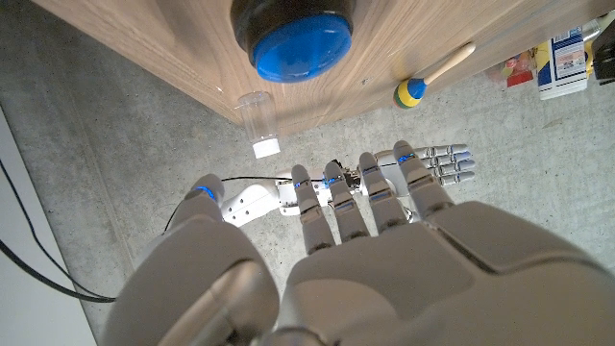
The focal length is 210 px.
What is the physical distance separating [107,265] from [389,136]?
127.9 cm

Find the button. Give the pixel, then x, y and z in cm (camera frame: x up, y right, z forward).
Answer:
(300, 43), at (8.2, -0.5, 13.6)

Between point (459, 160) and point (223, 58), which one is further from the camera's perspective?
point (459, 160)

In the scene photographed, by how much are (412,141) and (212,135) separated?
32.91 inches

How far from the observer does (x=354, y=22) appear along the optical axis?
188mm

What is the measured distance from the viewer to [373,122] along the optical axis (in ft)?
2.957

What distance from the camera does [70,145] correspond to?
2.728 ft

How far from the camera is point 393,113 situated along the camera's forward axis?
903 mm

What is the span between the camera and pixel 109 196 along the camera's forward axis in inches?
33.72

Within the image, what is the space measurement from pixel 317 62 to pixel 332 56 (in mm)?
11

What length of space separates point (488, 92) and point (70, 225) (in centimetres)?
181.6

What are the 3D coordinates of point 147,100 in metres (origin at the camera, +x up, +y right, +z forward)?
(0.299, -0.630, 0.833)

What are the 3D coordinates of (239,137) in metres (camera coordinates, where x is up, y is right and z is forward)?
(0.171, -0.280, 0.868)

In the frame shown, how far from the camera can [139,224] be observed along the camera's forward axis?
0.872 meters

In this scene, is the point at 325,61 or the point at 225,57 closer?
the point at 325,61

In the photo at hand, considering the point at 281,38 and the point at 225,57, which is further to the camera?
the point at 225,57

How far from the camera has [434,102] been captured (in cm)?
90.9

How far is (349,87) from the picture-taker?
41.2 centimetres
